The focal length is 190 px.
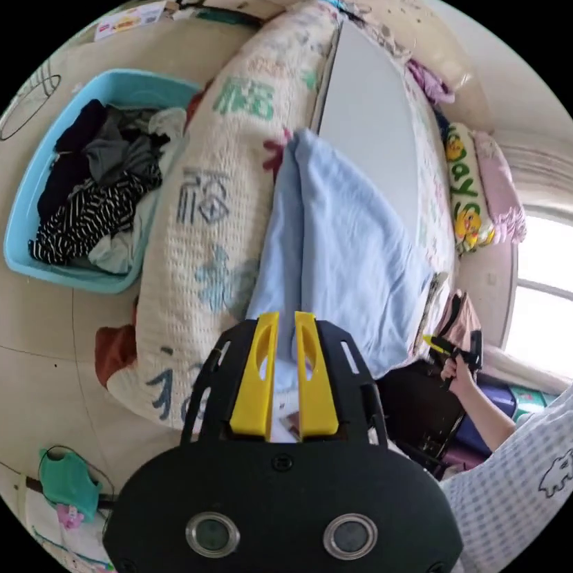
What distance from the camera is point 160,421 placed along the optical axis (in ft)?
0.672

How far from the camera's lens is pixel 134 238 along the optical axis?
41.7cm

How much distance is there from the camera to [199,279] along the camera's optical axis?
23.2 cm

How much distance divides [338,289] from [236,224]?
0.184 m

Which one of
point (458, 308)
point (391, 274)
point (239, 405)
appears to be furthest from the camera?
point (458, 308)

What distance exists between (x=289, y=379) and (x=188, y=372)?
16.0cm

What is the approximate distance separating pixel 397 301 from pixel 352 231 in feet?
0.886

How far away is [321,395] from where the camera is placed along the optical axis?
6.7 cm

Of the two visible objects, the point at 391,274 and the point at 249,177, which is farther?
the point at 391,274

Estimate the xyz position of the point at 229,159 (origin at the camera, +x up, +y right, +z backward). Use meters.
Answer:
(0.182, -0.079, -0.238)

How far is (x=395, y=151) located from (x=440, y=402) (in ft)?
5.161

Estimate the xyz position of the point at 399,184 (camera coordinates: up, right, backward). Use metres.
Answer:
(0.325, 0.346, -0.505)

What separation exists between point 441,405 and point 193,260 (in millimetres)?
1710

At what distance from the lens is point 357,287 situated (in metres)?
0.337

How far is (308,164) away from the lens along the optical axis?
26.1 cm

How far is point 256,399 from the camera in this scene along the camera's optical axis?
6.5 cm

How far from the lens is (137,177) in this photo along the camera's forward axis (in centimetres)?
38.5

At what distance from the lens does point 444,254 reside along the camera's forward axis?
97.4cm

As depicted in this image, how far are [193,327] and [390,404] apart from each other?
1.621 metres

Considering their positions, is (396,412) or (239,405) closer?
(239,405)

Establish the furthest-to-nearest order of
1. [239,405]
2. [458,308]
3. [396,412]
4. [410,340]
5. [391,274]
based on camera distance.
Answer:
1. [396,412]
2. [458,308]
3. [410,340]
4. [391,274]
5. [239,405]

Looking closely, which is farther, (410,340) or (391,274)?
(410,340)

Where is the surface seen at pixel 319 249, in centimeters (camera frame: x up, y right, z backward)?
(5.4, 4.8, -27.7)
